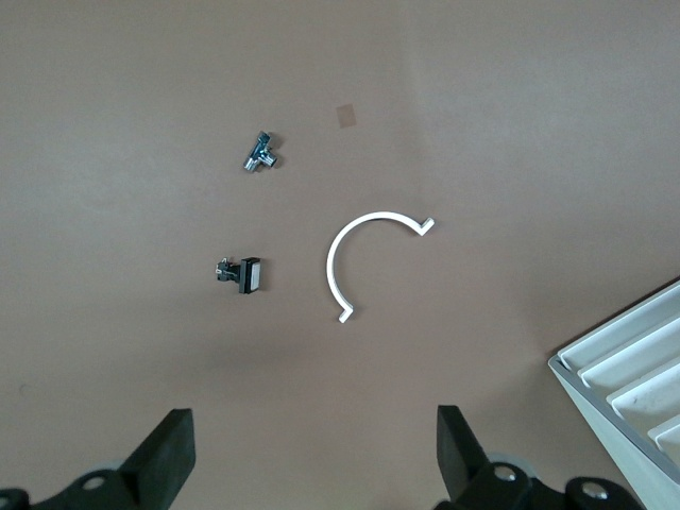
The spot at (227, 129) is how far from the camera? A rough figure will do. Answer in a sentence. Its depth is about 59 centimetres.
distance the spot at (285, 33) and the spot at (253, 446)
A rough figure will do. Answer in a sentence. It's about 63 centimetres.
Find the difference in distance from the camera, the spot at (253, 446) versus the spot at (285, 33). A rough figure will do. Tell me briefly. 10 centimetres, approximately.
For this image, determine the depth of the spot at (206, 126). A rough figure will do. Answer in a sentence. It's roughly 60 centimetres from the lens.
What's the camera's distance to the spot at (497, 207)? A rough figure will do. Tell me briefly. 59 centimetres.
Quick one: depth of the spot at (443, 404)? A rough figure will do. Tell me briefly. Roughly 64 centimetres.
Give me the direct distance from the spot at (227, 129) to the spot at (443, 404). A rough figure will do. Tell me briefly. About 53 centimetres apart.
